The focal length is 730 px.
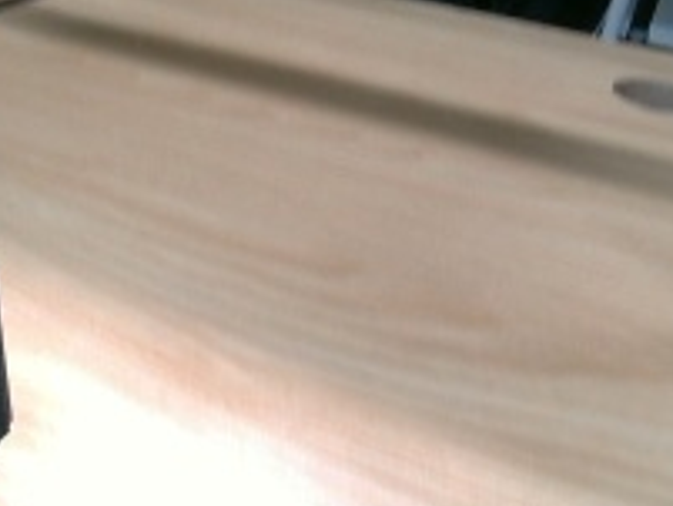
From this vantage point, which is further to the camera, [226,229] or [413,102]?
[413,102]

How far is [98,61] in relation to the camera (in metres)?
0.353

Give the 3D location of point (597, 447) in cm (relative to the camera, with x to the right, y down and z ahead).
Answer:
(6.6, 4.9, 19.2)

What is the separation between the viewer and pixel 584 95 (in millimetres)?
372

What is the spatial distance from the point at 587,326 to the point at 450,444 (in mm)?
68

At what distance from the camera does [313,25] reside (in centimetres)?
41.6

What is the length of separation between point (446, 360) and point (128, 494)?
0.095m

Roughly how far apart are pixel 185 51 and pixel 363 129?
0.377 feet

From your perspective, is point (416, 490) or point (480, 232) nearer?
point (416, 490)

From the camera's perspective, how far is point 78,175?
0.270m

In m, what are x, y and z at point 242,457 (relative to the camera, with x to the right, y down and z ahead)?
(-0.023, 0.050, 0.178)

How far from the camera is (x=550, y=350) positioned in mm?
219

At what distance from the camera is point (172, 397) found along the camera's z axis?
19.1 centimetres

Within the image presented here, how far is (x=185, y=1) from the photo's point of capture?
434mm

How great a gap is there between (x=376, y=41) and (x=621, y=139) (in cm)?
14.2

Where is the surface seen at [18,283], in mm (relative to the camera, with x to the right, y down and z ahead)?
(-99, 9, 219)

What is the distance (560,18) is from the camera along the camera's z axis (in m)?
1.991

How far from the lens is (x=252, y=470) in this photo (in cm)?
17.5

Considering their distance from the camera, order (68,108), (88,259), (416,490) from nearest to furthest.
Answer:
(416,490), (88,259), (68,108)

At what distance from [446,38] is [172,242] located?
24.2 centimetres

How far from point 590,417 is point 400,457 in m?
0.055

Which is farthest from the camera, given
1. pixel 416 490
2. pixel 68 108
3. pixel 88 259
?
pixel 68 108

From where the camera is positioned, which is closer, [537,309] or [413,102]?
[537,309]
